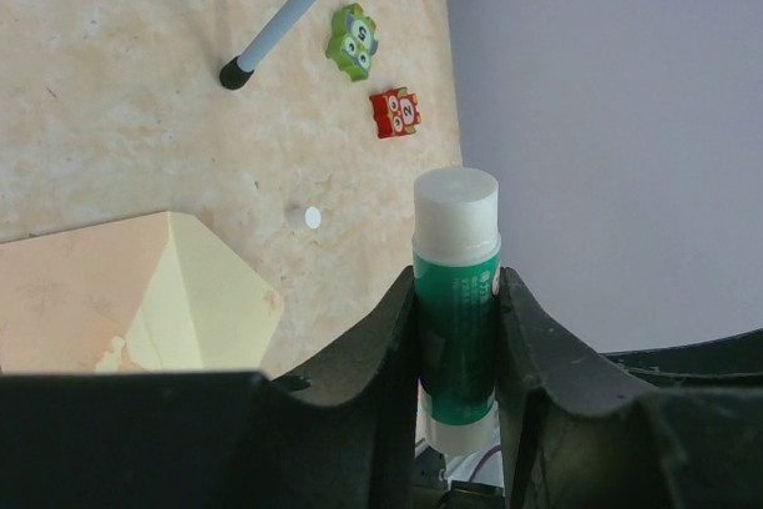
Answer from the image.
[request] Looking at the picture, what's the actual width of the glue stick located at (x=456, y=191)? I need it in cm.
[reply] 1.7 centimetres
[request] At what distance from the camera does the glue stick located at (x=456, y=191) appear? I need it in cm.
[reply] 11.0 centimetres
